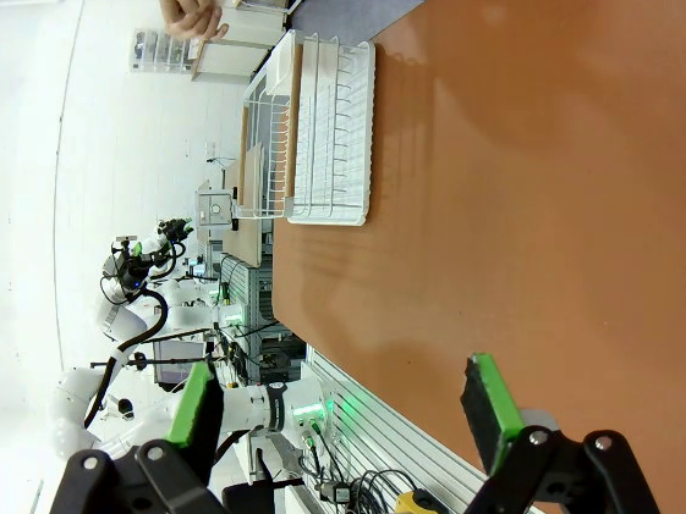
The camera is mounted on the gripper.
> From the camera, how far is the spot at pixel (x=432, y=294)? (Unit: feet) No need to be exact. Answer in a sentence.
The photo places the spot at pixel (x=432, y=294) at a depth of 2 feet.
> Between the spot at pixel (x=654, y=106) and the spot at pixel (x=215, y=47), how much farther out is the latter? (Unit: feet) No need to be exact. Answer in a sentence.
How much farther the spot at pixel (x=215, y=47) is than the spot at pixel (x=654, y=106) from the camera: 14 feet.
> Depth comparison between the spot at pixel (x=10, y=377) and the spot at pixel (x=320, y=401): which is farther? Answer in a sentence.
From the camera's viewpoint, the farther of the spot at pixel (x=10, y=377) and the spot at pixel (x=320, y=401) is the spot at pixel (x=10, y=377).
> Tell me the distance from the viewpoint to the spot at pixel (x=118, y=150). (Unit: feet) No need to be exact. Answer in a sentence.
The range from the camera to the spot at pixel (x=118, y=150) is 16 feet.
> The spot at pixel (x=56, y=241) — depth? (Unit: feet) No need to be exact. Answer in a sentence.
The range from the camera to the spot at pixel (x=56, y=241) is 15 feet.
